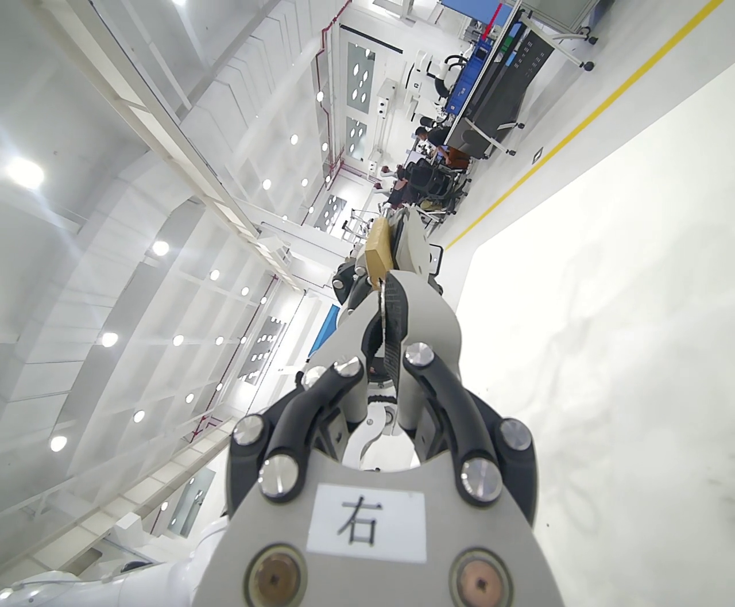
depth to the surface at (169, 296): 397 cm
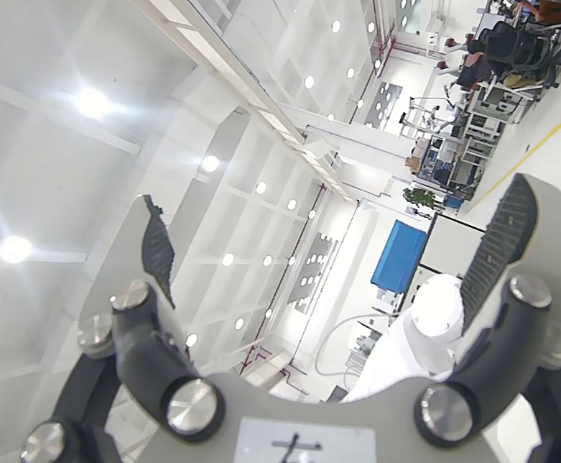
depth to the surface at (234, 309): 640 cm
